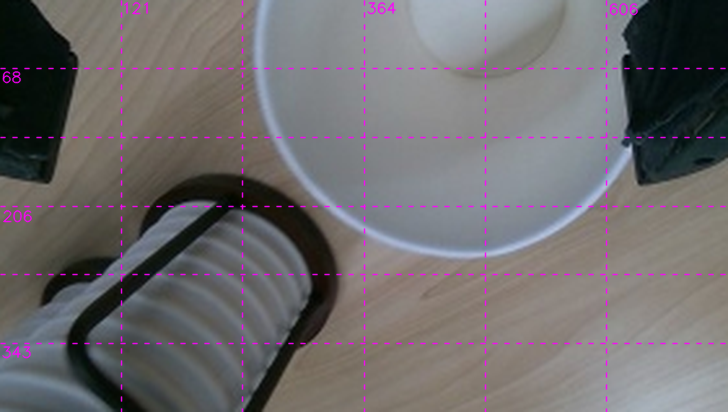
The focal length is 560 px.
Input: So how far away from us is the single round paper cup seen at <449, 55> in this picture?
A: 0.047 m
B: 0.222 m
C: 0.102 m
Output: B
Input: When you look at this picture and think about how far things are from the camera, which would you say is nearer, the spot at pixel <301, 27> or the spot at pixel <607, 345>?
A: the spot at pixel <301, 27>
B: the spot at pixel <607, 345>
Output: A
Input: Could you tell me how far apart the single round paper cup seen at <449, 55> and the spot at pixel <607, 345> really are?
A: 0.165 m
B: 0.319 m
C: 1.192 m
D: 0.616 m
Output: A
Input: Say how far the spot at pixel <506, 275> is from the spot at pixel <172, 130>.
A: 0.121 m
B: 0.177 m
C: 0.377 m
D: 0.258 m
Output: B
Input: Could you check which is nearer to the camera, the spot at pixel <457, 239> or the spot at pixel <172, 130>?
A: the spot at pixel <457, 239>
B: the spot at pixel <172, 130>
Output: A
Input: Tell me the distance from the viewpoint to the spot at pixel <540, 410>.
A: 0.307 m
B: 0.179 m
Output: A
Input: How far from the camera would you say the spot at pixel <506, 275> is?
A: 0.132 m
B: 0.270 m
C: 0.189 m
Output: B
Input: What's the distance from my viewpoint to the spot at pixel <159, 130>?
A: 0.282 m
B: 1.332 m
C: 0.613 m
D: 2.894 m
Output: A
